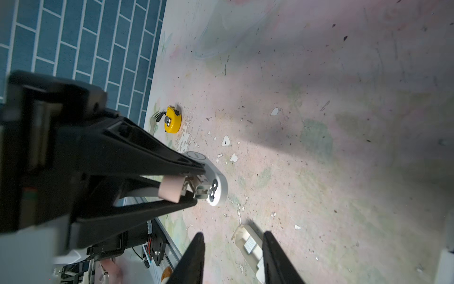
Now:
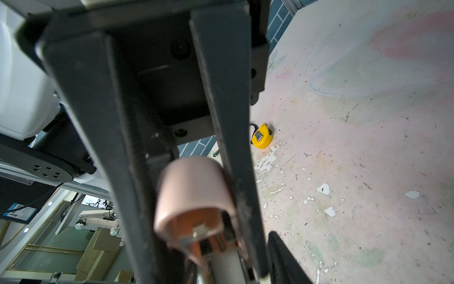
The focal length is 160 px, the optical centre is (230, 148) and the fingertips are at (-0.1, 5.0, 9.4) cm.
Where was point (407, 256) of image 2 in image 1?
[282, 162]
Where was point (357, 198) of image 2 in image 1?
[246, 136]
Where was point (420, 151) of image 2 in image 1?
[271, 75]
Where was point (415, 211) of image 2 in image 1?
[278, 124]
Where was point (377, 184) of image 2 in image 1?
[255, 116]
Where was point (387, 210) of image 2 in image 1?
[265, 133]
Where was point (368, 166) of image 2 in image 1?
[246, 105]
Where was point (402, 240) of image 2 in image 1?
[277, 152]
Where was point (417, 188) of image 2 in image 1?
[276, 106]
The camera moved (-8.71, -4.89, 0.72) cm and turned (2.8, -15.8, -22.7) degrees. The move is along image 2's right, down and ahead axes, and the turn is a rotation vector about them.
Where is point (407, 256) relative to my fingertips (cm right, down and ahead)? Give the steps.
Match in image 1: (282, 162)
Lens distortion: small
Corrected for the turn = (282, 162) rotated by (-2.8, 15.8, 22.7) degrees = (323, 204)
Parallax in x = 323 - 407 = -84 px
Pixels from centre = 323 - 230 = 93 px
Depth = (focal length * move right - pixels from centre * move ahead) / parallax = (160 * (-8.71) - 93 * 0.72) / (-84) = (-1393.6 - 66.96) / (-84) = -1460.56 / (-84) = 17.4 cm
Right of the camera ≈ 19.3 cm
Down from the camera ≈ 11.0 cm
Offset = (right, down, depth) - fingertips = (19.3, 11.0, 17.4) - (-0.1, 5.0, 9.4) = (19.4, 6.0, 8.0) cm
Would the fingertips close on that exact spot? no
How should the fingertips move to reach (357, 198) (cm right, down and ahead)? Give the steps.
Match in image 1: (246, 136)
Lens distortion: small
Corrected for the turn = (246, 136) rotated by (-2.8, 15.8, 22.7) degrees = (294, 160)
Parallax in x = 294 - 357 = -63 px
Pixels from centre = 294 - 230 = 64 px
Depth = (focal length * move right - pixels from centre * move ahead) / parallax = (160 * (-8.71) - 64 * 0.72) / (-63) = (-1393.6 - 46.08) / (-63) = -1439.68 / (-63) = 22.9 cm
Right of the camera ≈ 18.1 cm
Down from the camera ≈ 6.7 cm
Offset = (right, down, depth) - fingertips = (18.1, 6.7, 22.9) - (-0.1, 5.0, 9.4) = (18.2, 1.7, 13.5) cm
Would the fingertips close on that exact spot? no
